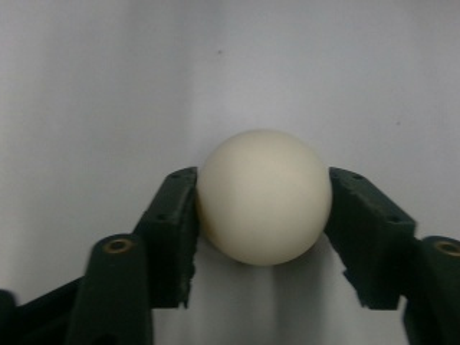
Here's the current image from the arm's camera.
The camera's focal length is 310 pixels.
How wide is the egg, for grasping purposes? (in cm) approx. 3.6 centimetres
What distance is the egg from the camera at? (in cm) approx. 7.8 centimetres
